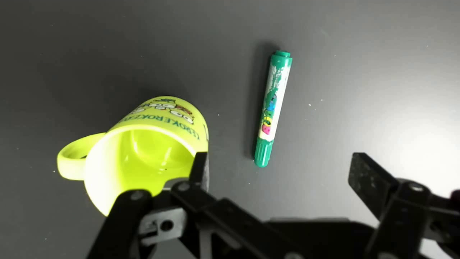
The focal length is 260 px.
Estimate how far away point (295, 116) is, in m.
0.28
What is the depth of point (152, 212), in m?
0.11
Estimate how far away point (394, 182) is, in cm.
12.5
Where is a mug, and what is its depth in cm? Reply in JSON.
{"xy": [162, 117], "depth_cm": 19.6}
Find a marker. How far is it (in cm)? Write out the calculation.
Pixel: (272, 104)
Opposite edges: (259, 166), (283, 50)
Span in the image = sqrt((283 - 259)^2 + (166 - 50)^2) = 118 px
Actual span ≈ 11.9 cm
Depth = focal length * actual span / span in the image = 260 * 11.9 / 118 = 26.2 cm
